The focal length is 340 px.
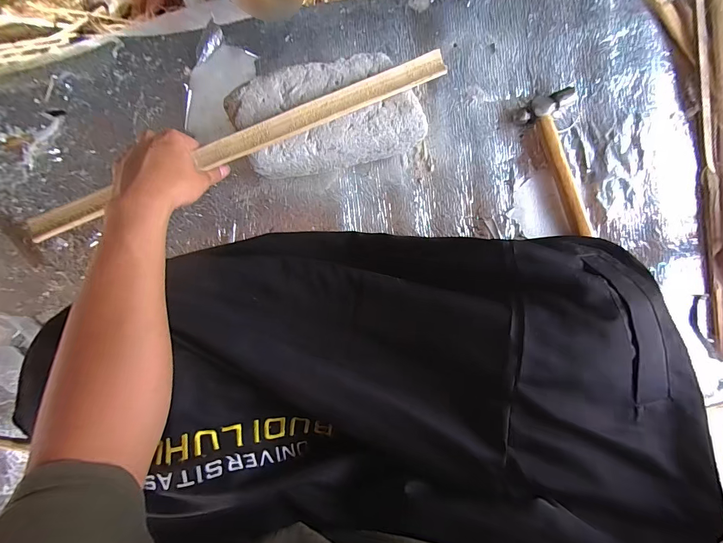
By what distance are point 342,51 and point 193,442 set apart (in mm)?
537

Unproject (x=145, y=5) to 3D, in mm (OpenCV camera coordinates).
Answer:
(-646, -793, 1008)

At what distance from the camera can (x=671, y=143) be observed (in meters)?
0.45

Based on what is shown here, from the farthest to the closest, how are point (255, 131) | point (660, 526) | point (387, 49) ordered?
point (387, 49)
point (255, 131)
point (660, 526)

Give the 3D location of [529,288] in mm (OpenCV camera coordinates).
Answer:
(151, 15, 304)

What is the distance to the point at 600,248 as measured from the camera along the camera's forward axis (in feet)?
1.13

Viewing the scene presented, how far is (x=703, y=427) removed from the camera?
0.937 ft

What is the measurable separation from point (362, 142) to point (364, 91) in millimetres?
56

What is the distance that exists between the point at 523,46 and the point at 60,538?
0.68 m

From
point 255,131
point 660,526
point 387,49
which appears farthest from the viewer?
point 387,49

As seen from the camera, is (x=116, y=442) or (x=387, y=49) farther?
(x=387, y=49)

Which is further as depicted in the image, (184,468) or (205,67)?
(205,67)

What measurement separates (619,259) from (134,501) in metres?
0.46

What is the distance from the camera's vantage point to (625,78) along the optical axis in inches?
17.97

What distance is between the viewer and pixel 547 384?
0.966ft

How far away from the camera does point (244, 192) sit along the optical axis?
1.727 feet

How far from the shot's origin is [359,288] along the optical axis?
1.231 ft

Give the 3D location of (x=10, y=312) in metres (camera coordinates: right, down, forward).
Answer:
(-0.560, 0.065, 0.539)

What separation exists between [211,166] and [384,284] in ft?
0.82

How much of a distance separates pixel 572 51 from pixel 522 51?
65mm

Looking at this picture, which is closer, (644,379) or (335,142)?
(644,379)

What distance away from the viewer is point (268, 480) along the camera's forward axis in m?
0.33

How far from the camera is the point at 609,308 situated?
0.29 m
